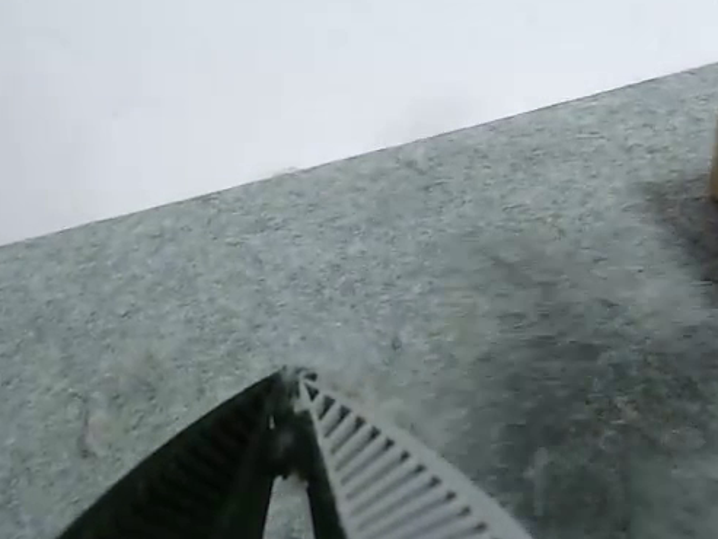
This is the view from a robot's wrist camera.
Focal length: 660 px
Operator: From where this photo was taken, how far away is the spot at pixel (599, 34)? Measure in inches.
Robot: 18.2
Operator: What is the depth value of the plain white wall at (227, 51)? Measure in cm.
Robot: 41.8
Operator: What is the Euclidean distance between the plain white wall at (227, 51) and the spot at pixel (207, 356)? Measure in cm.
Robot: 20.7
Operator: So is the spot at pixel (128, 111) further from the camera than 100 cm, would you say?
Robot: No.
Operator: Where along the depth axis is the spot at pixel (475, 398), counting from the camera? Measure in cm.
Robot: 27.0
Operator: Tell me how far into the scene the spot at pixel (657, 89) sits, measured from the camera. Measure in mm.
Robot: 470
